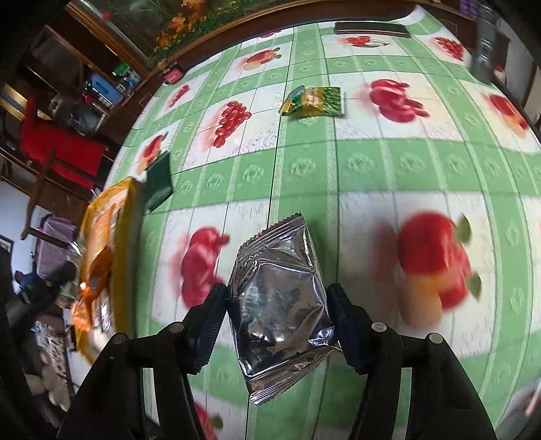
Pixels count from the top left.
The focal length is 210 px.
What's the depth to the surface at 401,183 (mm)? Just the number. 147
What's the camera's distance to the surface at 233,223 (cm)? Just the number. 19.5
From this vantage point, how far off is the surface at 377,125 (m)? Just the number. 0.170
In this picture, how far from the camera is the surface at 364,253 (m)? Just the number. 0.144
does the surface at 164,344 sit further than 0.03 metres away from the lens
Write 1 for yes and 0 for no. 1
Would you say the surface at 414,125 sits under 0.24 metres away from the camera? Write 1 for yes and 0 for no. 1
